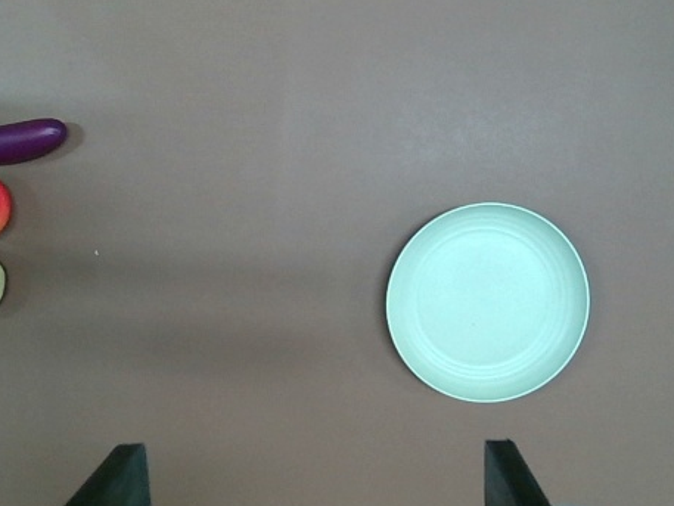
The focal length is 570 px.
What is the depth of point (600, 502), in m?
0.673
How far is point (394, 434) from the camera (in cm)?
67.1
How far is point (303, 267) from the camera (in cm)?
65.4
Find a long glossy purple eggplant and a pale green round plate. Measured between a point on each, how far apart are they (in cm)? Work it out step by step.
Long glossy purple eggplant: at (18, 142), depth ≈ 61.7 cm
Pale green round plate: at (487, 289), depth ≈ 64.4 cm
Gap in the image plane ≈ 54.1 cm
Depth gap = 64.4 - 61.7 = 2.7 cm
Straight-line distance = √(gap in the image plane² + depth gap²) = √(54.1² + 2.7²) = 54.2 cm
